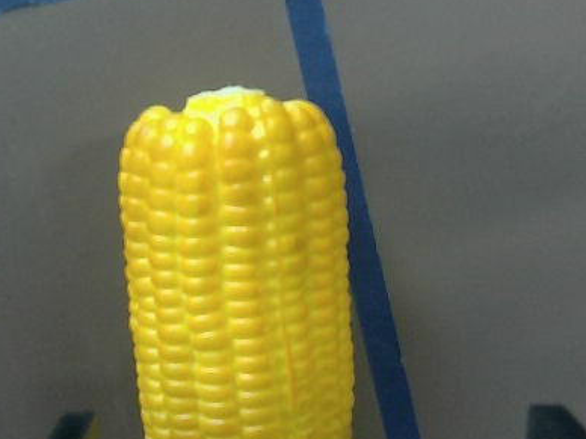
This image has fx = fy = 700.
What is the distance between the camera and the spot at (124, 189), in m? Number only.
0.151
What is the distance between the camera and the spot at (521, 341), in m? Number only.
0.213
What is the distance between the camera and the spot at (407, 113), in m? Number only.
0.192
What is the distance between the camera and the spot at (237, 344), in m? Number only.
0.145
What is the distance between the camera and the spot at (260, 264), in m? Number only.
0.143
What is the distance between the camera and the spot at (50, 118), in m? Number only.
0.171
